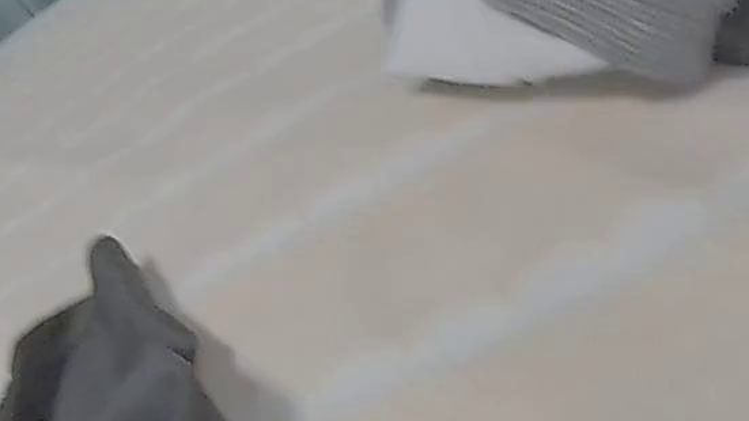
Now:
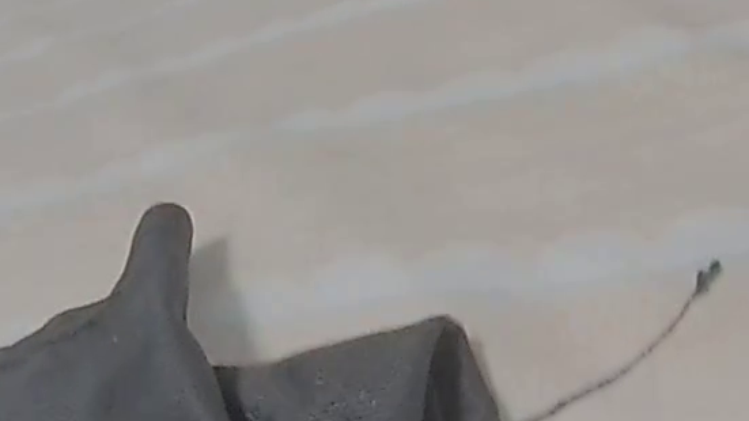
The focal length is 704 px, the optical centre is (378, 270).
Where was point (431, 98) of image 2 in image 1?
[417, 354]
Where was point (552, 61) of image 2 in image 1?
[547, 270]
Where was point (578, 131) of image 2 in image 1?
[610, 377]
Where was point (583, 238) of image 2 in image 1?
out of view
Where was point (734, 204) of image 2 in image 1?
out of view
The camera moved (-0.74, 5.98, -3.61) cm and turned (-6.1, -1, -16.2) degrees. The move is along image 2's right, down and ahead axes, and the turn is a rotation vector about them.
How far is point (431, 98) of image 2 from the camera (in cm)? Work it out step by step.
Same point in image 1: (417, 354)
Lens distortion: small
Corrected for the turn = (417, 354) rotated by (6.1, 1, 16.2) degrees = (414, 289)
Shift in y = 289 - 98 = 191 px
Pixels from centre = 289 - 270 = 19 px
Depth = (focal length * move down - pixels from centre * move ahead) / shift = (704 * 5.98 - 19 * (-3.61)) / 191 = (4209.92 - (-68.59)) / 191 = 4278.51 / 191 = 22.4 cm
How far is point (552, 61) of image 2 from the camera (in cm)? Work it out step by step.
Same point in image 1: (547, 270)
Lens distortion: small
Corrected for the turn = (547, 270) rotated by (6.1, 1, 16.2) degrees = (564, 245)
Shift in y = 245 - 61 = 184 px
Pixels from centre = 245 - 270 = -25 px
Depth = (focal length * move down - pixels from centre * move ahead) / shift = (704 * 5.98 - (-25) * (-3.61)) / 184 = (4209.92 - 90.25) / 184 = 4119.67 / 184 = 22.4 cm
